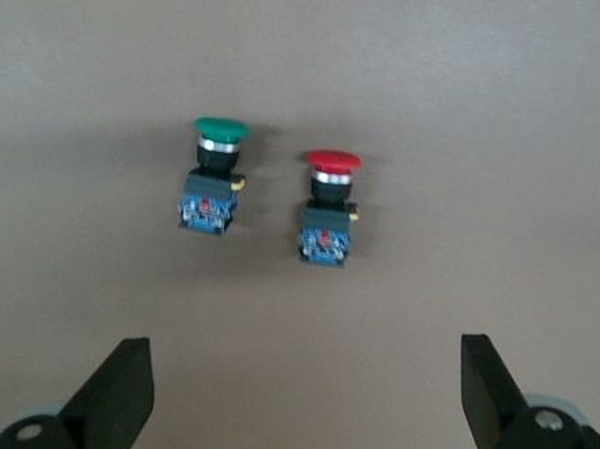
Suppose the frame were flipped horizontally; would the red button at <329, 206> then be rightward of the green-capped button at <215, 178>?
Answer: no
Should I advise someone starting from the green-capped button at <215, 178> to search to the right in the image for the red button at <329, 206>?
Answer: yes
